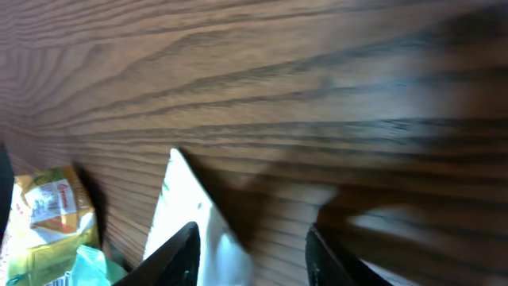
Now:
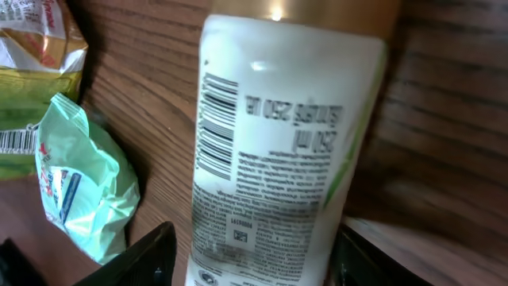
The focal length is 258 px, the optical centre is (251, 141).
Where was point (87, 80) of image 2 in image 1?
[103, 226]
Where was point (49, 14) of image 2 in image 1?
[64, 198]
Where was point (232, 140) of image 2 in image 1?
out of view
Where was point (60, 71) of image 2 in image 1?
[78, 232]
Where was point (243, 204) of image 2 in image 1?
out of view
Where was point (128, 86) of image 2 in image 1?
[128, 229]
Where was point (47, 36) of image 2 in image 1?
[63, 215]
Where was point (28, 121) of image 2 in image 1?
[65, 270]
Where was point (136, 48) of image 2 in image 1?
[125, 202]
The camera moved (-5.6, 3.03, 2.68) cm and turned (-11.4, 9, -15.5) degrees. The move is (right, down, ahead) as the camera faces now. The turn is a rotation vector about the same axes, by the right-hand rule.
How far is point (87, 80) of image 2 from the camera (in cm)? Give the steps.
In image 1: (103, 226)
Lens distortion: small
With the camera's turn undone = (103, 226) rotated by (11.4, -9, 15.5) degrees = (37, 128)
Parallax in x = 37 − 87 = -50 px
Pixels from centre = 37 − 251 = -214 px
Depth = (focal length × move right − pixels from centre × move ahead) / parallax = (258 × (-5.6) − (-214) × 2.68) / (-50) = (-1444.8 − (-573.52)) / (-50) = -871.28 / (-50) = 17.4 cm
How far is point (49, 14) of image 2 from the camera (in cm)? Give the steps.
In image 1: (64, 198)
Lens distortion: small
With the camera's turn undone = (64, 198) rotated by (11.4, -9, 15.5) degrees = (-8, 86)
Parallax in y = 86 − 14 = 72 px
Pixels from centre = 86 − 141 = -55 px
Depth = (focal length × move down − pixels from centre × move ahead) / parallax = (258 × 3.03 − (-55) × 2.68) / 72 = (781.74 − (-147.4)) / 72 = 929.14 / 72 = 12.9 cm
